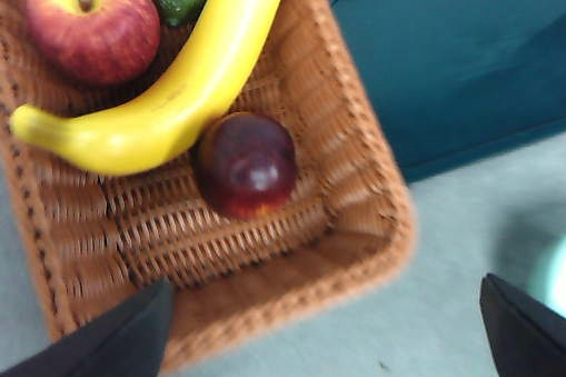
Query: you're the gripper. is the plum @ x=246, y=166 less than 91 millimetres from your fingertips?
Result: No.
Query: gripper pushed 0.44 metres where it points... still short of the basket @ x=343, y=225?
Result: No.
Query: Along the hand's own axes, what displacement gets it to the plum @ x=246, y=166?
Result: Left: 46 millimetres, down: 23 millimetres, forward: 151 millimetres.
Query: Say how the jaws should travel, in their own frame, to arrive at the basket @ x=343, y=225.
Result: Right: 8 millimetres, down: 76 millimetres, forward: 187 millimetres.
